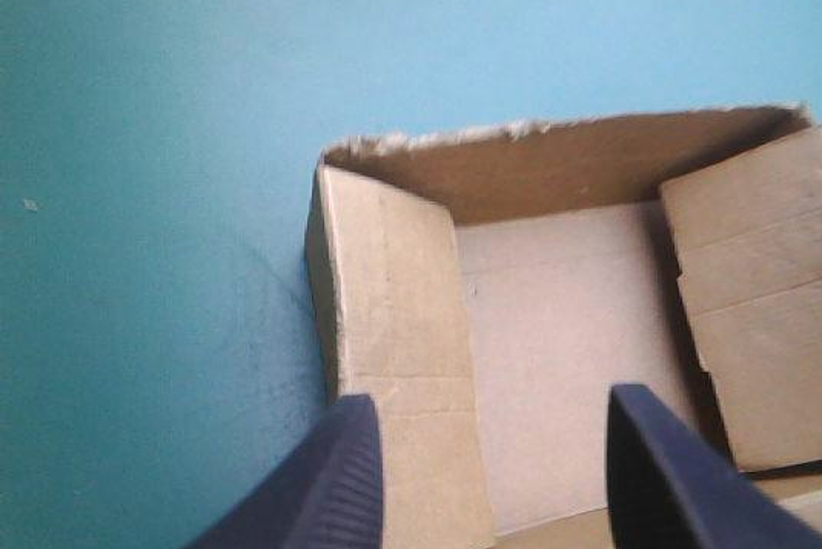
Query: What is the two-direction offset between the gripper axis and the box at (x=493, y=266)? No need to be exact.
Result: Right by 1 centimetre, down by 11 centimetres.
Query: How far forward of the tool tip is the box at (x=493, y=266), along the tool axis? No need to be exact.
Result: Around 33 centimetres.
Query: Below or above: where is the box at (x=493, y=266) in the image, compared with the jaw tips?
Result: The box at (x=493, y=266) appears above the jaw tips in the image.
